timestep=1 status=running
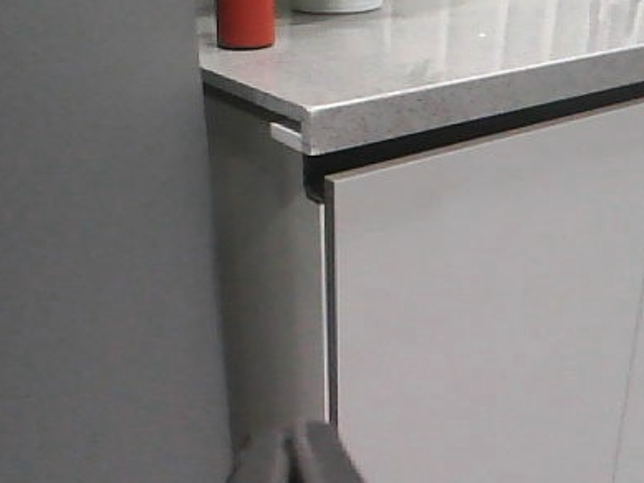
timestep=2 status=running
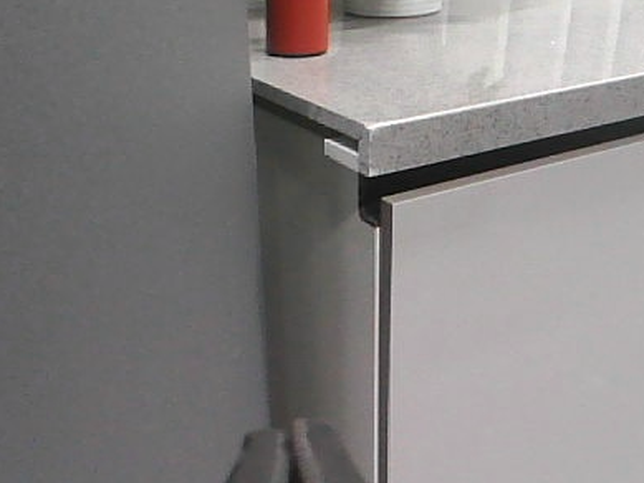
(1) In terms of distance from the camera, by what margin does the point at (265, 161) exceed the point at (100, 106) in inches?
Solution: 12.5
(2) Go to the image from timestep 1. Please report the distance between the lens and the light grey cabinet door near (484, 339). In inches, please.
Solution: 36.6
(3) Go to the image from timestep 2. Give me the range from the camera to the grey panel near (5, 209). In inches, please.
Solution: 20.5
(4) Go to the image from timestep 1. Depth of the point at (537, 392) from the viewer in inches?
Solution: 40.5
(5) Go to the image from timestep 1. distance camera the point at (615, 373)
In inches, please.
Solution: 44.2
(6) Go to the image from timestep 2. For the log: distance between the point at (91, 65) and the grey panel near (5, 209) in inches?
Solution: 4.3
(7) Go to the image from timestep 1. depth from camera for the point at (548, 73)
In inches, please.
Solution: 32.3
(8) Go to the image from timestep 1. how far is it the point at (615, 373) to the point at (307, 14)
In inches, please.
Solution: 25.7
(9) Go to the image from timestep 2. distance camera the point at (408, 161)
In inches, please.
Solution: 27.7
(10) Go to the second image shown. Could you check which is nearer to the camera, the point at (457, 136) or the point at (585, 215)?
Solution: point at (457, 136)
